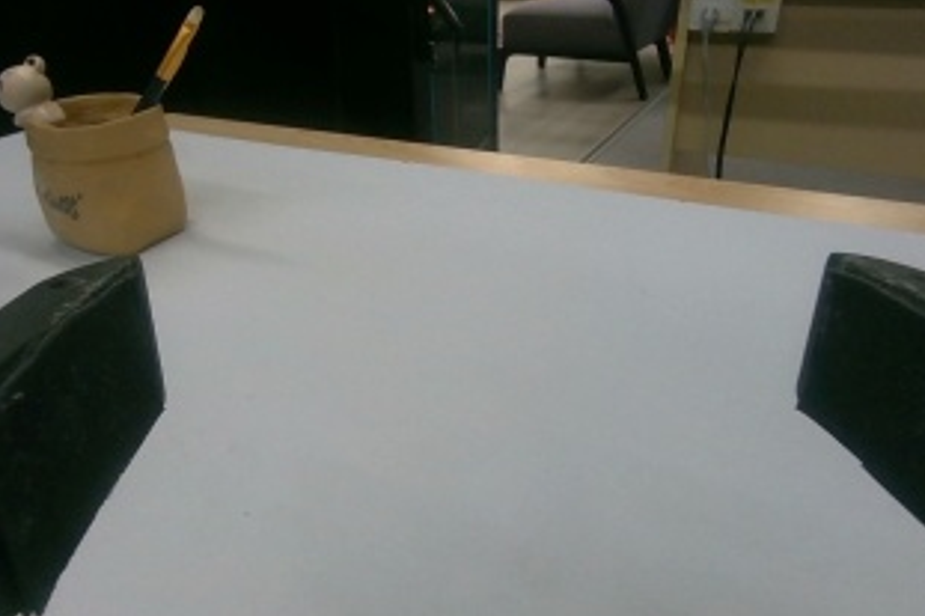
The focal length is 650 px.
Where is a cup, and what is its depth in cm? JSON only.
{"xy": [102, 159], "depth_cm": 34.3}
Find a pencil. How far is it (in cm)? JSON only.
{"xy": [168, 66], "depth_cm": 35.6}
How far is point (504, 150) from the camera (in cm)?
272.5
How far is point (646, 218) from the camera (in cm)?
38.2
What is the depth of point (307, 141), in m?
0.609
